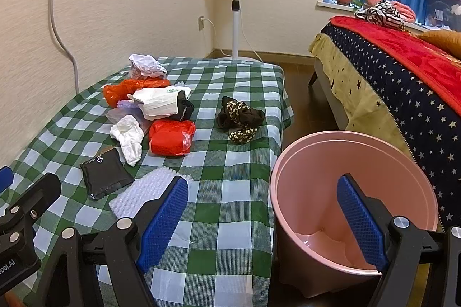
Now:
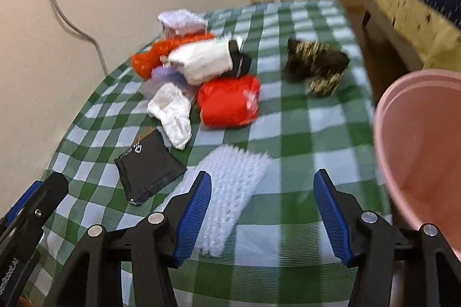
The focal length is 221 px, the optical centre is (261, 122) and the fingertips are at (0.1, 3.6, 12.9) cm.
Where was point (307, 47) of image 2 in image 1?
[234, 105]
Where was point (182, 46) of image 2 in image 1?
[144, 88]
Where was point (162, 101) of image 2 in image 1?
[122, 128]
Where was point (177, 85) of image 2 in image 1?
[136, 118]
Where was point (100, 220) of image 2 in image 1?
[63, 208]
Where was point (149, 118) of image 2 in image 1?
[110, 138]
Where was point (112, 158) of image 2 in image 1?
[77, 163]
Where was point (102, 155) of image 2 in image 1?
[68, 159]
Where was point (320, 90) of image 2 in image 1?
[237, 139]
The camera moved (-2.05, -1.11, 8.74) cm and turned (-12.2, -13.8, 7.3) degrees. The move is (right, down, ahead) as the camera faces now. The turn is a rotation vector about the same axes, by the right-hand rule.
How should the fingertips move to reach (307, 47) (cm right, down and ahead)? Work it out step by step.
In image 1: (234, 105)
Lens distortion: too large to triangulate
Estimated depth ≈ 23.2 cm
Right of the camera ≈ 5.1 cm
Down from the camera ≈ -8.3 cm
Offset = (right, down, depth) - fingertips = (5.1, -8.3, 23.2) - (0.1, 3.6, 12.9) = (5.0, -11.9, 10.3) cm
Would the fingertips close on that exact spot? no
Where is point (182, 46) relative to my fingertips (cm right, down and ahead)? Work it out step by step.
In image 1: (144, 88)
Lens distortion: too large to triangulate
Estimated depth ≈ 26.3 cm
Right of the camera ≈ -10.4 cm
Down from the camera ≈ -9.9 cm
Offset = (right, down, depth) - fingertips = (-10.4, -9.9, 26.3) - (0.1, 3.6, 12.9) = (-10.5, -13.5, 13.4) cm
Would the fingertips close on that exact spot? no
